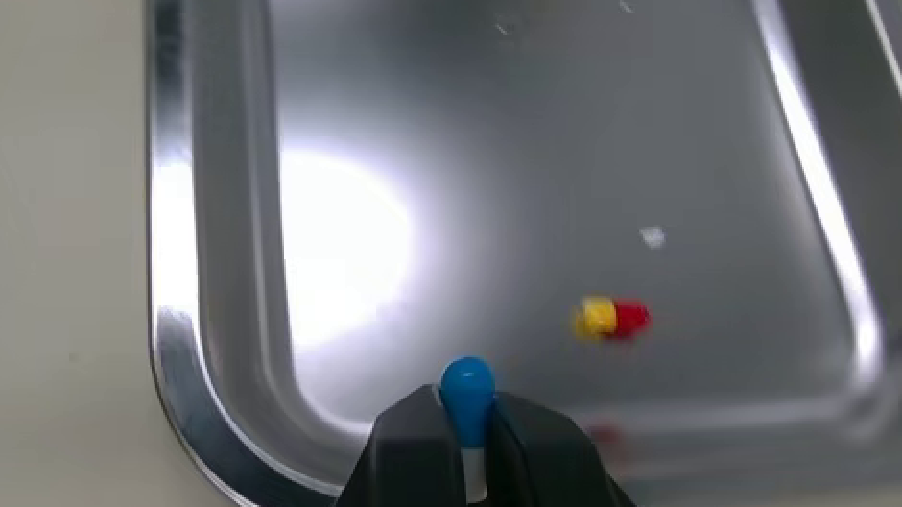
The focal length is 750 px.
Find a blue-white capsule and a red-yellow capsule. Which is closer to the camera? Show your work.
Blue-white capsule: at (465, 392), depth ≈ 9.9 cm
Red-yellow capsule: at (613, 313), depth ≈ 19.1 cm
Comparison: 9.9 < 19.1
Answer: blue-white capsule
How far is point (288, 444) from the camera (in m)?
0.163
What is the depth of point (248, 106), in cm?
19.7
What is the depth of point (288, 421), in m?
0.169
